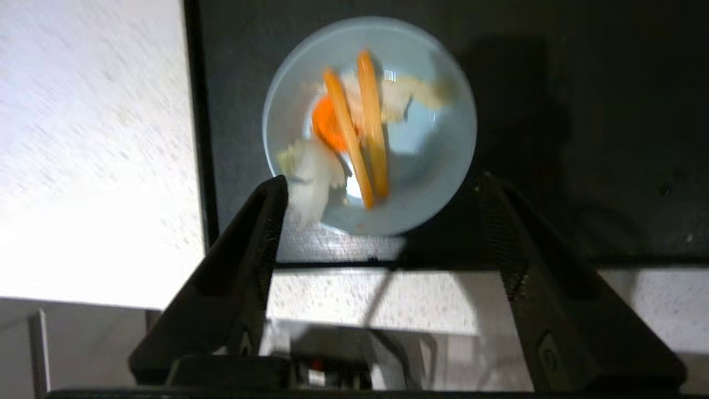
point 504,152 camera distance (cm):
25.8
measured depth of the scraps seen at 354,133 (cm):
24.5
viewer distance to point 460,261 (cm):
26.7
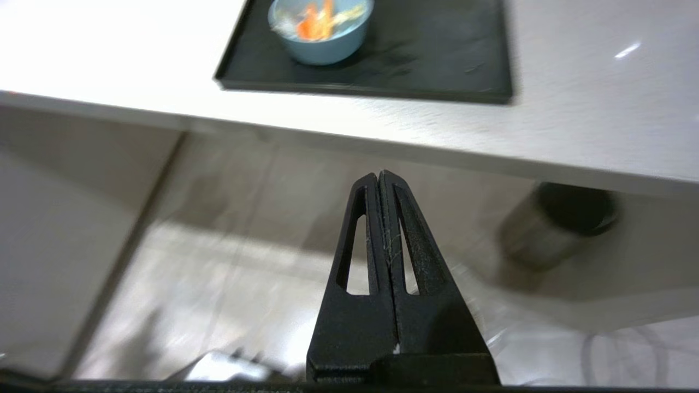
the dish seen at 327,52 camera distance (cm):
43.0
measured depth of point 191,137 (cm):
150.0
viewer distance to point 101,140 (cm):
103.5
